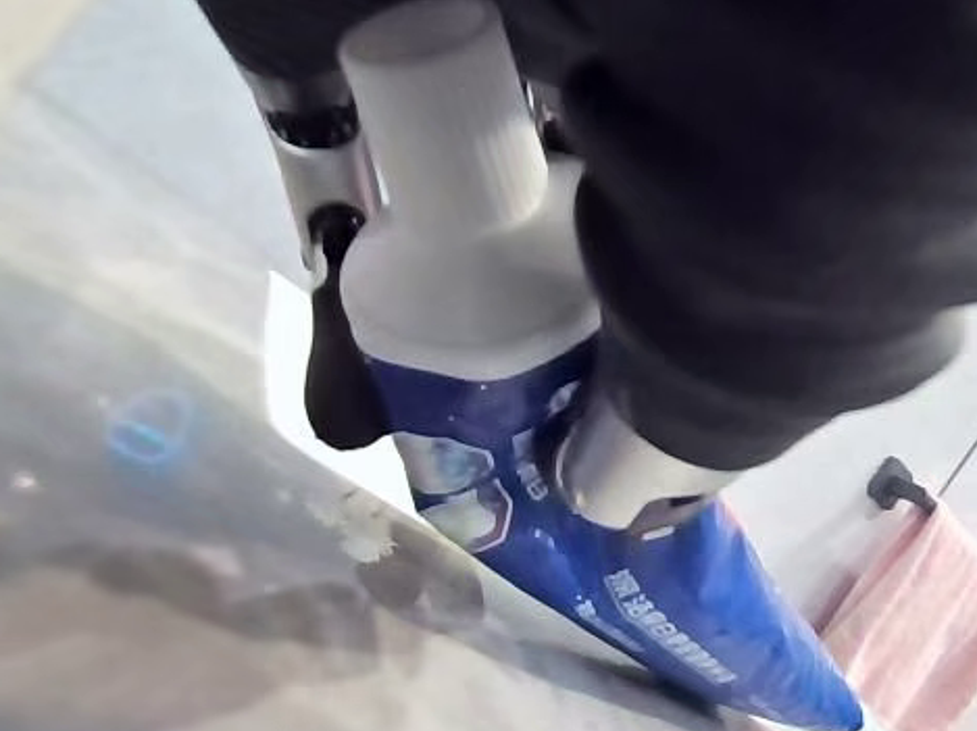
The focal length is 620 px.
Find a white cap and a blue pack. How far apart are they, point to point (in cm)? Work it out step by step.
White cap: pixel (432, 71), depth ~ 7.2 cm
Blue pack: pixel (686, 600), depth ~ 12.7 cm
Offset in the image plane ~ 9.4 cm
Depth offset = 12.7 - 7.2 = 5.5 cm
Distance = sqrt(offset in the image plane**2 + depth offset**2) = sqrt(9.4**2 + 5.5**2) = 10.9 cm
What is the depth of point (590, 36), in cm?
5.6
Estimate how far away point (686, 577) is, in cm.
12.5
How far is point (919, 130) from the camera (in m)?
0.046
